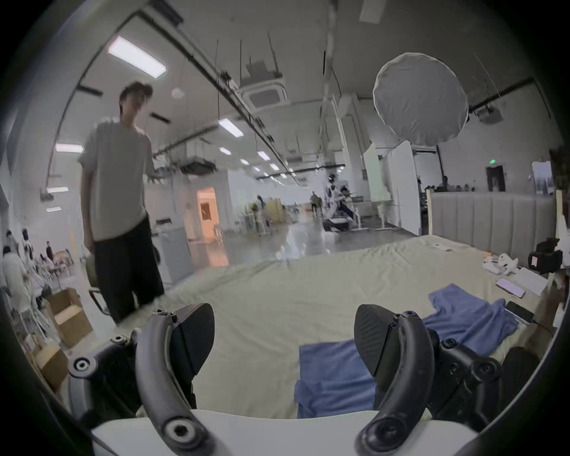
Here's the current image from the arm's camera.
[request] From this vantage point, how far off is pixel [385, 238], in meters?
[reply] 2.95 meters.
[request] Checking: how far is pixel [391, 218] from my camera right now, in meters?
[reply] 3.75 meters.
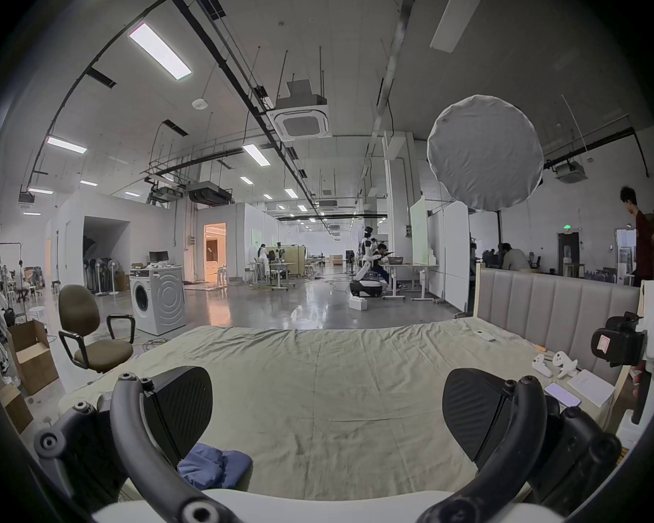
[request] From this vantage point, how far off is pixel [292, 433], in meters?
[reply] 0.40 meters.
[request] Checking: how far is pixel [385, 168] from my camera right now, in meters?
[reply] 6.45 meters.
